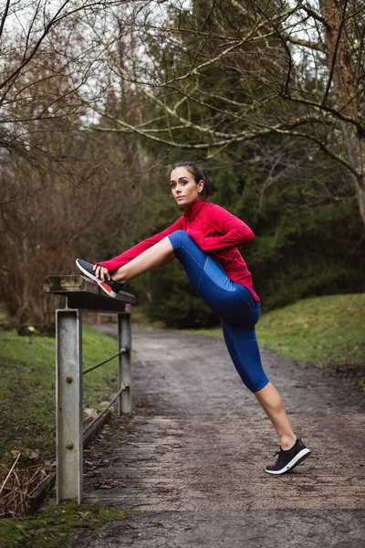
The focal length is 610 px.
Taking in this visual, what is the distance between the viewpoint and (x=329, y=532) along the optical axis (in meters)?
2.81

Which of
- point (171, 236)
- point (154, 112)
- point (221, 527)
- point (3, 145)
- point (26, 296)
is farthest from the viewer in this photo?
point (26, 296)

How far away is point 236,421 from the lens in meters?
6.02

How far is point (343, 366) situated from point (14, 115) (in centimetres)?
802

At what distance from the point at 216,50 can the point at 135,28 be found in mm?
1188

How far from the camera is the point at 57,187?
50.6 feet

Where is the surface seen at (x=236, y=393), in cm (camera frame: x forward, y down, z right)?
(884, 174, 79)

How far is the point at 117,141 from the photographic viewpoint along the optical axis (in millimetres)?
19531

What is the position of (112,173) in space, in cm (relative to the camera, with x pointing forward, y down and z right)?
(1429, -236, -165)

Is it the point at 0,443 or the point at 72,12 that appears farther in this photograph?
the point at 0,443

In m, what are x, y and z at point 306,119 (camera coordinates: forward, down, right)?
(8.09, -2.07, 1.65)

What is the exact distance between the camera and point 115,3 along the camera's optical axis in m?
4.45

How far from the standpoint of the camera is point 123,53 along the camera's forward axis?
5.99 meters

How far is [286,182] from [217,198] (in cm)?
274

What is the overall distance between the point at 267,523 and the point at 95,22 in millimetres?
4307

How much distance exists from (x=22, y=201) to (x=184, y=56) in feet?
31.2

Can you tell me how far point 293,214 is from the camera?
2414cm

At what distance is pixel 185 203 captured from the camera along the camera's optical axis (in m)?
3.91

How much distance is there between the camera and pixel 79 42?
534cm

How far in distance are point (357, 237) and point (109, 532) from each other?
936 inches

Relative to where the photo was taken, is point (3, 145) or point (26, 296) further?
point (26, 296)

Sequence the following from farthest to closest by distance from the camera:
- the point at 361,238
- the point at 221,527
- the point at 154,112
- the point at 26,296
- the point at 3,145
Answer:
1. the point at 361,238
2. the point at 26,296
3. the point at 154,112
4. the point at 3,145
5. the point at 221,527

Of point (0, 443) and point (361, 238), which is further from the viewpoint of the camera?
point (361, 238)
